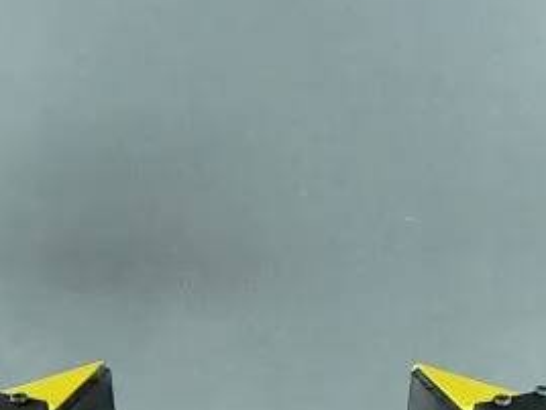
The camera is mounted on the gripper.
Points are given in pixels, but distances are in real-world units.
(1) Distance of the spot at (379, 306) relative to the spot at (288, 331)?
Solution: 0.073 m
(2) Estimate the camera's range to the spot at (278, 192).
Solution: 0.318 m
(3) What distance is the spot at (56, 357) from the camera at?
Solution: 0.310 m
(4) how far away is the spot at (379, 306) from the camera in this shot
Solution: 0.318 m
(5) Guess how far the spot at (208, 119) is from the lens.
Solution: 0.318 m
(6) I want to know how far the spot at (288, 331) is from the camera.
Solution: 0.315 m
(7) please estimate depth for the spot at (251, 266)
Solution: 0.316 m
